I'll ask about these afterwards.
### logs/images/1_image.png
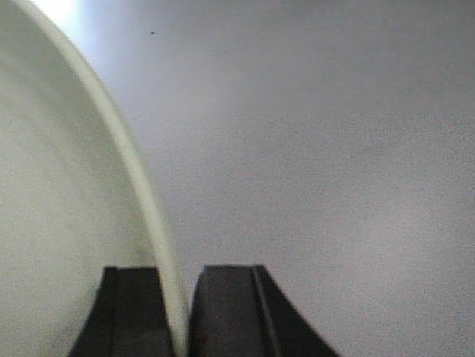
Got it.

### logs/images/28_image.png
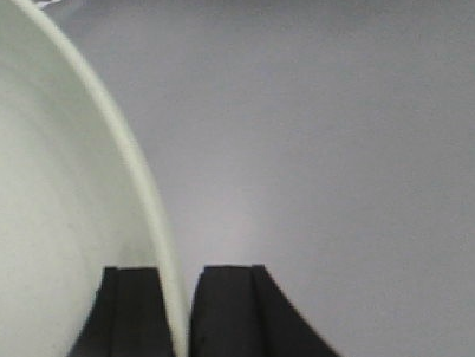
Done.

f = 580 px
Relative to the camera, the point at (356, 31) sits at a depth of 1921mm.
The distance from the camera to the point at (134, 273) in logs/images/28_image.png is 114mm.
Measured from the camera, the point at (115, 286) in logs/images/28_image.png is 109mm away.
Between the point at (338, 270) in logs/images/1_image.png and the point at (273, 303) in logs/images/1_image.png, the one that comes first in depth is the point at (273, 303) in logs/images/1_image.png.
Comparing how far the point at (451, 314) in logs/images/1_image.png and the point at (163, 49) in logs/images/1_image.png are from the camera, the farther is the point at (163, 49) in logs/images/1_image.png.
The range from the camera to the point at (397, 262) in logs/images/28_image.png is 1285mm.
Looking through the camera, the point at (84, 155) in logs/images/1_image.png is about 141mm away.
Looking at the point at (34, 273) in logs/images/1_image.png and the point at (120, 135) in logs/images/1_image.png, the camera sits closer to the point at (120, 135) in logs/images/1_image.png.
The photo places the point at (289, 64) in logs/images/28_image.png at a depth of 1862mm.
